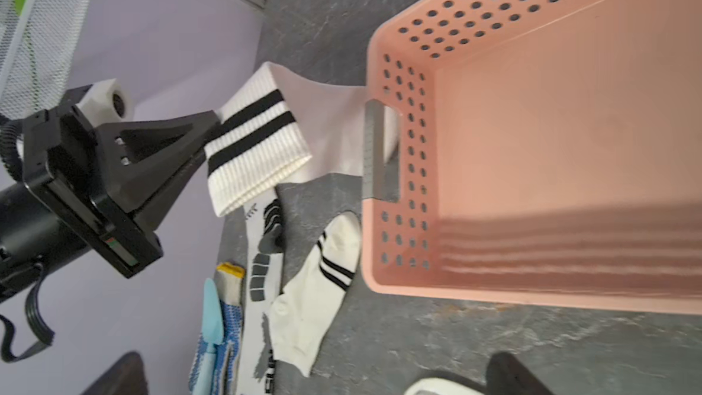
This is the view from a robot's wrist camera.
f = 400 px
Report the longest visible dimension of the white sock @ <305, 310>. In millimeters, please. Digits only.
180
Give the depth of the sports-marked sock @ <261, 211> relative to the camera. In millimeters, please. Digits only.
568
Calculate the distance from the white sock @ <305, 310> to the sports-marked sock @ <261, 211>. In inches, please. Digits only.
6.3
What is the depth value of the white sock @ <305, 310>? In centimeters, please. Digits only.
45.1
